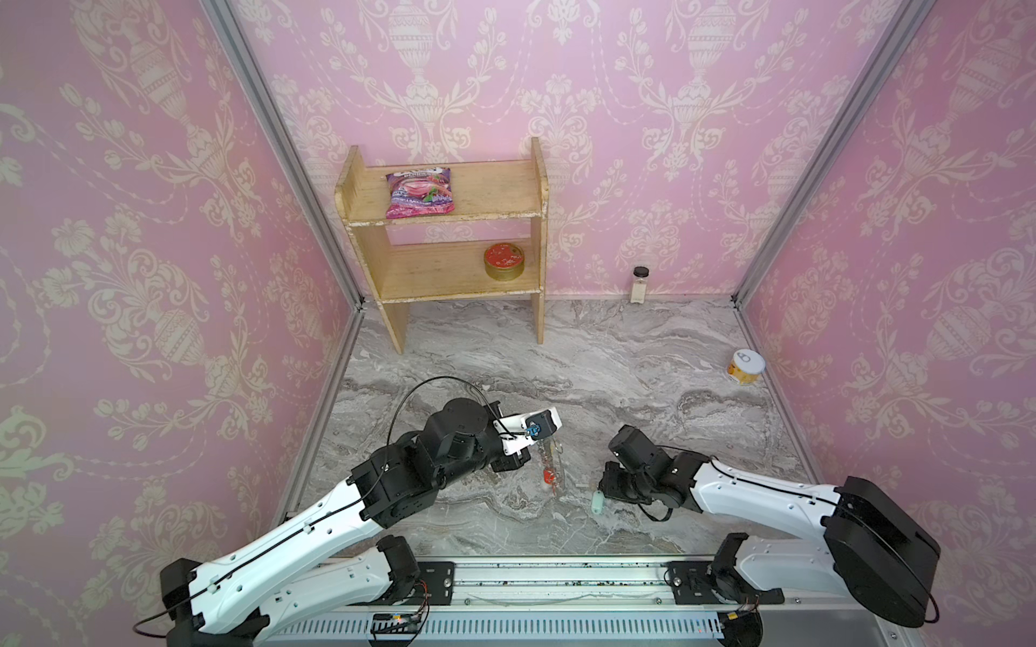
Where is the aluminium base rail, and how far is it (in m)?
(501, 580), 0.763 m
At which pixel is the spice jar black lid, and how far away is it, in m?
(639, 287), 1.181 m
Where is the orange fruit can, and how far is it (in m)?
(745, 366), 1.006 m
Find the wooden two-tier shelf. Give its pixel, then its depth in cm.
(401, 277), 98.5 cm
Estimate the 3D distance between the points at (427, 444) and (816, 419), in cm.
94.4
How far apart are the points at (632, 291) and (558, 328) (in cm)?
25.5
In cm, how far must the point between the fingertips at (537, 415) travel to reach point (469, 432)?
21.4
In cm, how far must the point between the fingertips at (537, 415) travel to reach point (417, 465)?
22.2
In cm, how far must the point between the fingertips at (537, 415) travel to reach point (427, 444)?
22.9
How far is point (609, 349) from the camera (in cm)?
110.9
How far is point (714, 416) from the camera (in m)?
0.977
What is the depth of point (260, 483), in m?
0.827
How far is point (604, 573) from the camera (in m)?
0.769
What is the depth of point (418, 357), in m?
1.095
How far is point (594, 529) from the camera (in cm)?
81.1
